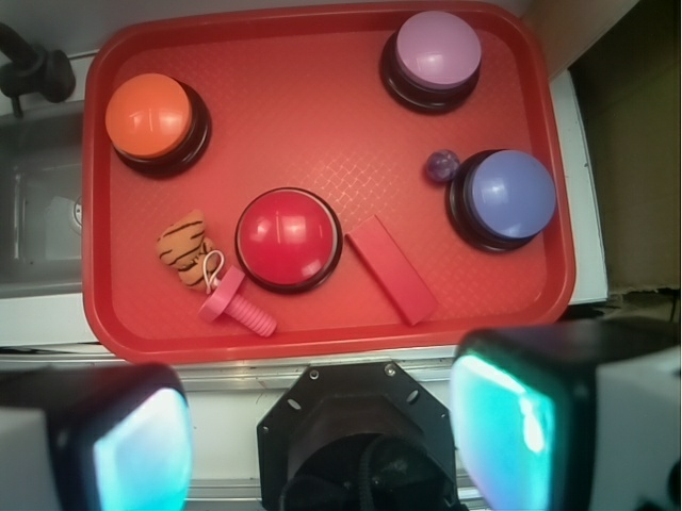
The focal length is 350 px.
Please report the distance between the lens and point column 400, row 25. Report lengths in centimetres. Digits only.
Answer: 30.1
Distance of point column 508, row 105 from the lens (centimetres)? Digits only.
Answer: 29.9
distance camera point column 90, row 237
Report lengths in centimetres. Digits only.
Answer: 27.9
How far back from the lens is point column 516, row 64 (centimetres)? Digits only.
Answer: 30.2
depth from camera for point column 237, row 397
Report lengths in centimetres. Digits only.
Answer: 28.3
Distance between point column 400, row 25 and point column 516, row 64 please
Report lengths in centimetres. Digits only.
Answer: 11.1
